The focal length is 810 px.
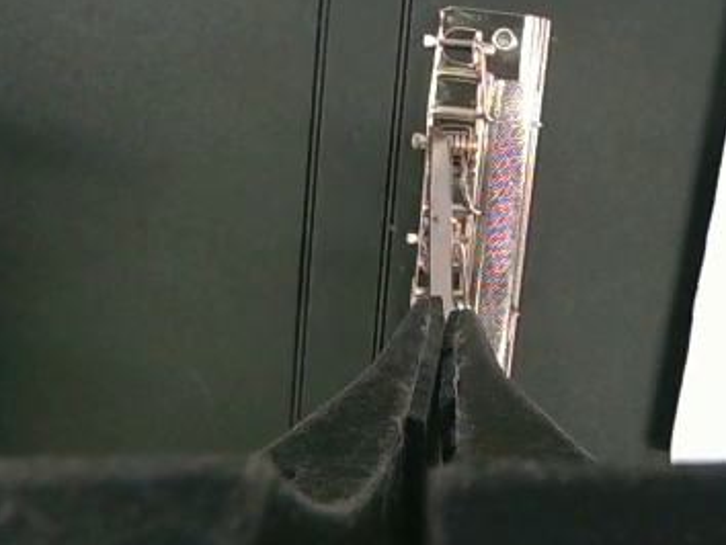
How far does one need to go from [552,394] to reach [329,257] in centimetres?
6.9

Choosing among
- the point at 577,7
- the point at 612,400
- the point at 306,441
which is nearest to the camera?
the point at 306,441

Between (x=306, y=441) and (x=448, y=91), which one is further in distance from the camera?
(x=448, y=91)

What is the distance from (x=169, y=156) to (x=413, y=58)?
0.209ft

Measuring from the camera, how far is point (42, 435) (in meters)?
0.22

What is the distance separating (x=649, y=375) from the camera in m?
0.21

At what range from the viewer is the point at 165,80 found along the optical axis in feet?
0.65

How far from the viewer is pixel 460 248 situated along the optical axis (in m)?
0.20

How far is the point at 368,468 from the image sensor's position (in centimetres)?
7.9

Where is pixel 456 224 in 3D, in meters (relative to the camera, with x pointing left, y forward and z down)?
(-0.023, 0.199, -0.012)

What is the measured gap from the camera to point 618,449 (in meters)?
0.21

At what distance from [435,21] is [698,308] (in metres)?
0.10

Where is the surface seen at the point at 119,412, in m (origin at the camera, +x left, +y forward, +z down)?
(0.060, 0.215, 0.035)

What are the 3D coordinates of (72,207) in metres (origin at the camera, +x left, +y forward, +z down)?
(0.069, 0.204, -0.016)

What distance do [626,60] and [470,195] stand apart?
2.07 inches

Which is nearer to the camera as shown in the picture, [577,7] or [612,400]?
[577,7]

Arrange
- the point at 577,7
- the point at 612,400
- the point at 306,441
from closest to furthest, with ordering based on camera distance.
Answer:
the point at 306,441 → the point at 577,7 → the point at 612,400

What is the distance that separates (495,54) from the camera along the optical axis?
7.57 inches

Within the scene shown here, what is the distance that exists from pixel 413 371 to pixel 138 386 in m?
0.12

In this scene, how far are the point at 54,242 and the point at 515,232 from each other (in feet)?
0.37

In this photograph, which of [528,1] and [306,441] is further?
[528,1]

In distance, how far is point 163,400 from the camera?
0.702ft

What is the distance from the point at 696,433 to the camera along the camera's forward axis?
21.1cm
